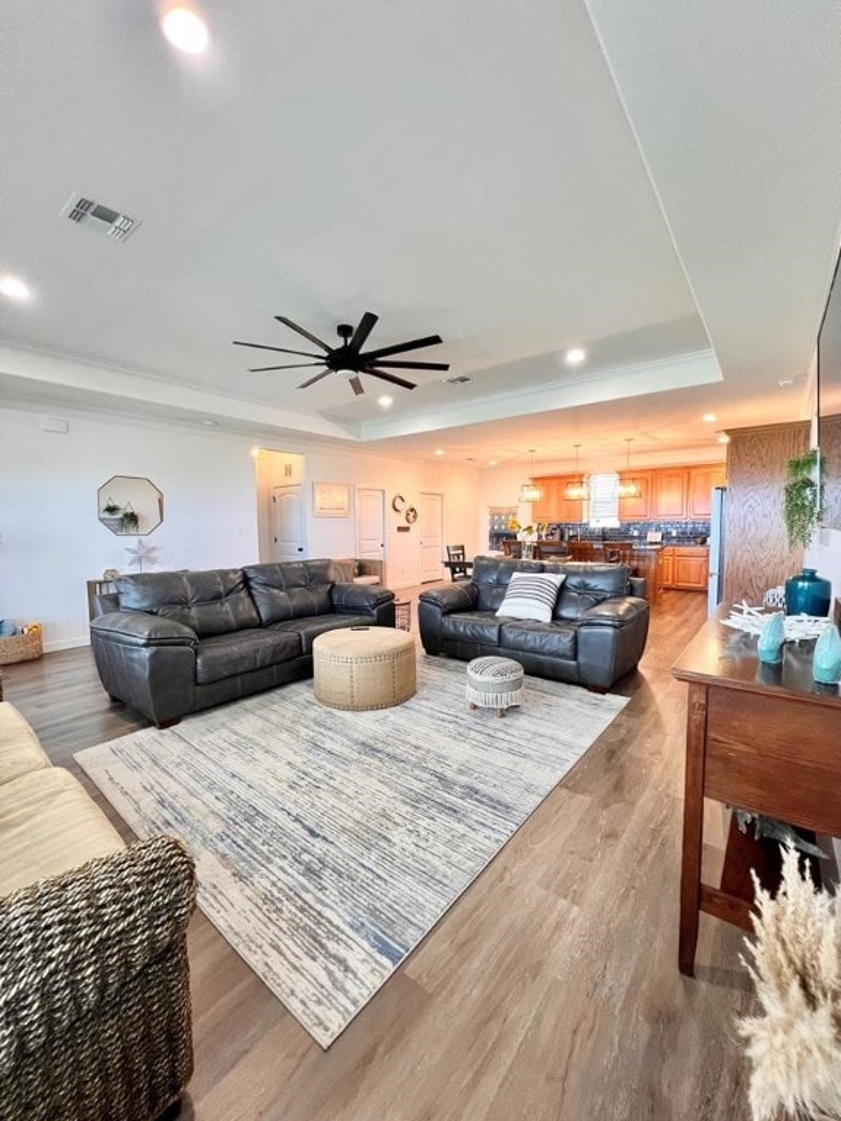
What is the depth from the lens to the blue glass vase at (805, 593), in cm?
192.2
